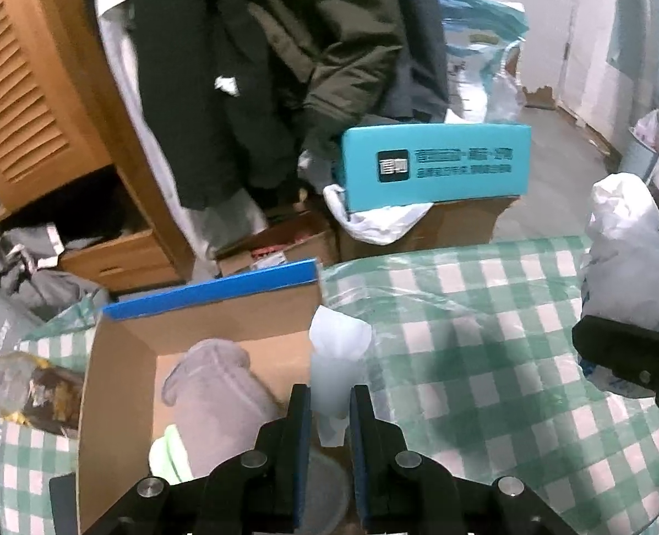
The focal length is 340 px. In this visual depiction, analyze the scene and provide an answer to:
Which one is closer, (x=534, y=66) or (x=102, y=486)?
(x=102, y=486)

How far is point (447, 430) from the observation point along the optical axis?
0.278 m

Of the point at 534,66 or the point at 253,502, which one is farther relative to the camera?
the point at 534,66

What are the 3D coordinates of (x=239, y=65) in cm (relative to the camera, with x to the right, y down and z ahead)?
(-13.5, -31.5, 44.2)

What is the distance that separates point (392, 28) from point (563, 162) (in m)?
1.212

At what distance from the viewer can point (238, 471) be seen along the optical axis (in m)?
0.068

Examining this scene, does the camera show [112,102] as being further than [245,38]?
Yes

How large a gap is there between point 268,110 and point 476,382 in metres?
0.474

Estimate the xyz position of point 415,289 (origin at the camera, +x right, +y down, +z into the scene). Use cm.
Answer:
(9.7, 2.4, 37.3)

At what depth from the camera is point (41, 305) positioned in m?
0.608

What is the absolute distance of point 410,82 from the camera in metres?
0.483

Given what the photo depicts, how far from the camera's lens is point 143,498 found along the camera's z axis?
5.4 cm

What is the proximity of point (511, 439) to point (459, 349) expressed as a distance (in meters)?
0.113

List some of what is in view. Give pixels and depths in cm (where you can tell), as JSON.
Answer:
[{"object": "soft grey fleecy cloth", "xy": [219, 393], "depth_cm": 25.4}, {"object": "turquoise carton", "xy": [439, 167], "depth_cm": 50.8}, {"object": "brown cardboard box", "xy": [466, 222], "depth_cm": 62.0}, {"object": "table", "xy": [494, 321], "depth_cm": 35.0}, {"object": "clear plastic bottle", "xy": [26, 382]}, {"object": "open cardboard box", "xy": [130, 343], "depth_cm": 31.3}]

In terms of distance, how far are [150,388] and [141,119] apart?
1.519 ft

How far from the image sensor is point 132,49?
0.403 meters

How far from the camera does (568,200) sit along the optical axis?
39.31 inches

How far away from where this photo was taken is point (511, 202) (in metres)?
0.604
